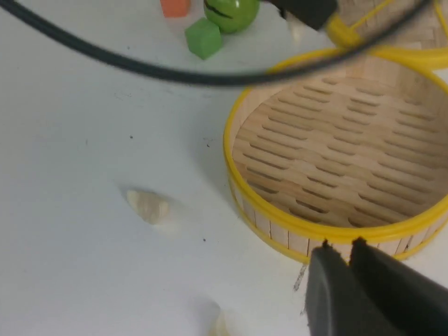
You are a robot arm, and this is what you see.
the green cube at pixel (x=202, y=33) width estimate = 49 millimetres
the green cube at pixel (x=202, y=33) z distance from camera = 566 millimetres
